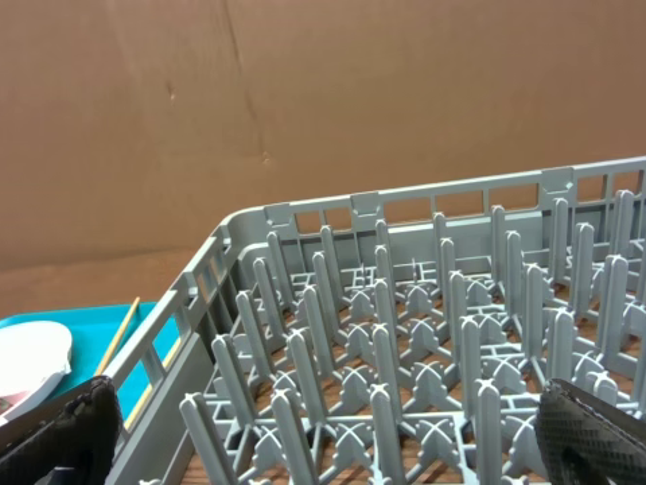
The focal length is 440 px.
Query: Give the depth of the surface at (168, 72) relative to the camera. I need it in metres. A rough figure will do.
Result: 0.57
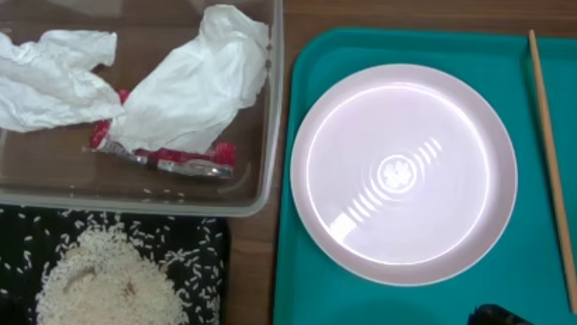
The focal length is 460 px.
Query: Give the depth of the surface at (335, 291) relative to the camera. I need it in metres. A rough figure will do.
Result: 0.40
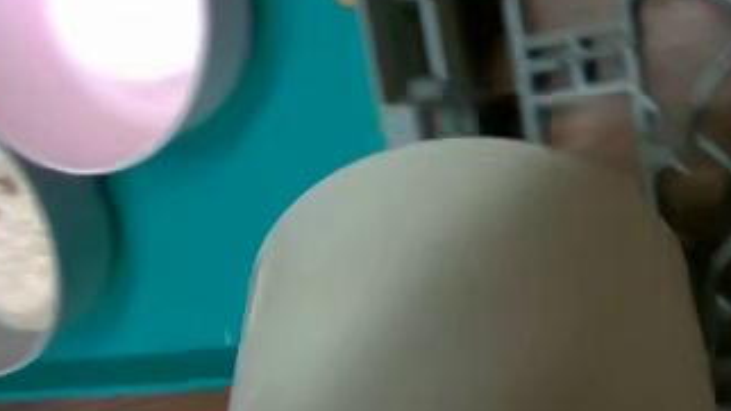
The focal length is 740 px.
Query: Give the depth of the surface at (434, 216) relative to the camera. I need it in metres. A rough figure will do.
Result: 0.08
